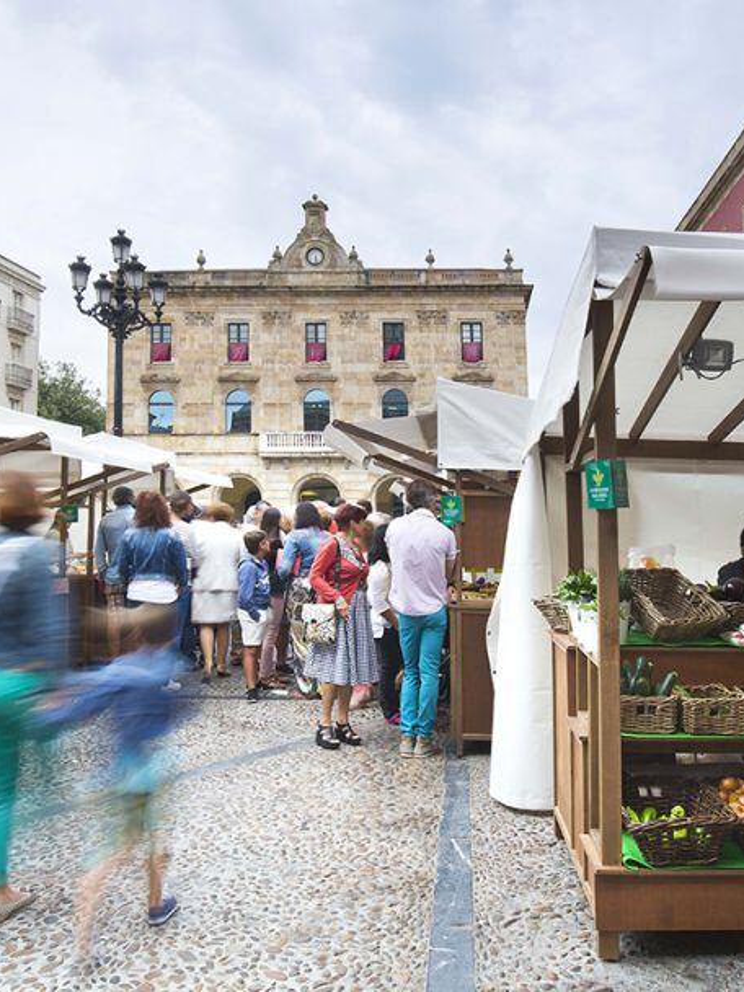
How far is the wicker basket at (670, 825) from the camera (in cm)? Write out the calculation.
Opposite edges: (623, 825), (730, 825)
Physical size: about 37.1 cm
Size in pixels = 730 - 623 = 107 px
Focal length: about 800 px
Distance = focal length * physical size / size in pixels = 800 * 37.1 / 107 = 277.4 cm
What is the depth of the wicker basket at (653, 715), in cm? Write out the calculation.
Opposite edges: (620, 714), (679, 714)
Physical size: about 21.8 cm
Size in pixels = 679 - 620 = 59 px
Distance = focal length * physical size / size in pixels = 800 * 21.8 / 59 = 295.6 cm
